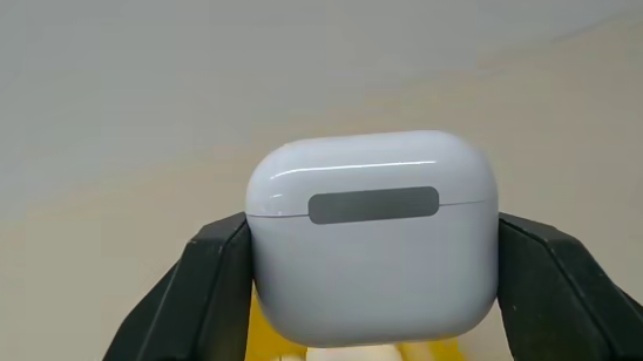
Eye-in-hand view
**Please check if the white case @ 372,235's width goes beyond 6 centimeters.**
no

